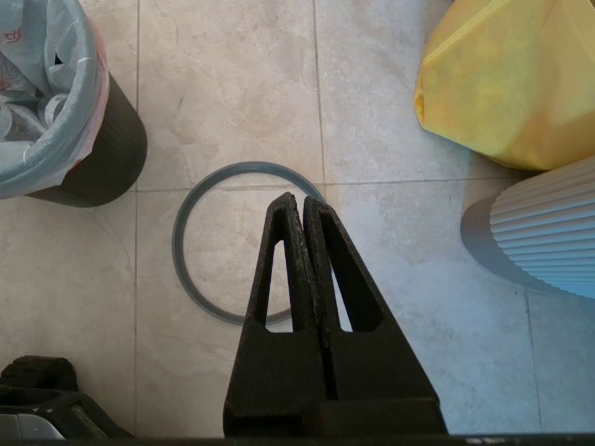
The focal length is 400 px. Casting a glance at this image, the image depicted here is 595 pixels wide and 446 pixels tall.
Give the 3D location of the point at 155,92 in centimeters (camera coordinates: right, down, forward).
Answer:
(-24.1, -22.2, 65.3)

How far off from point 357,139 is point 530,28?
0.27 meters

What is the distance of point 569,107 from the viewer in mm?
425

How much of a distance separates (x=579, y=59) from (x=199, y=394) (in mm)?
625

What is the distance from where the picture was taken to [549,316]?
640 millimetres

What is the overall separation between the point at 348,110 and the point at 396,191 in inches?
6.19

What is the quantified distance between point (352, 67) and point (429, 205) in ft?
0.87

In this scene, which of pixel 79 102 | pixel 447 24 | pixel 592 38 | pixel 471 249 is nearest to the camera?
pixel 592 38

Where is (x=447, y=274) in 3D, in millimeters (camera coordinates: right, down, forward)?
(236, 81, 640)

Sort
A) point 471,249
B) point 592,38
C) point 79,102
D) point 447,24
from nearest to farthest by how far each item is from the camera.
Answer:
point 592,38 < point 79,102 < point 447,24 < point 471,249

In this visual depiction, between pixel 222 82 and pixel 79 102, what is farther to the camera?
pixel 222 82

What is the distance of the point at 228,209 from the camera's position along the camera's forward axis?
2.093ft

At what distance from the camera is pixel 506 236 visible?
52.5cm

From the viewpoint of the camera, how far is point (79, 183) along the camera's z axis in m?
0.51

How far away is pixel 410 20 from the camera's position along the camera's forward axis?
69.0 cm

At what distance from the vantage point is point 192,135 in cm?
64.9

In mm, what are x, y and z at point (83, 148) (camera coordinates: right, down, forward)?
(-234, -82, 414)

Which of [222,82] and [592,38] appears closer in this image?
[592,38]

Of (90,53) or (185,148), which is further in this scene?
(185,148)

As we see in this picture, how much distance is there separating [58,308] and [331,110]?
550 millimetres

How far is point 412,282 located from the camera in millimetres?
635

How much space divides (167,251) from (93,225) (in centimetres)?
13.2

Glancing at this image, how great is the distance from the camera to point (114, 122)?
50.4 centimetres
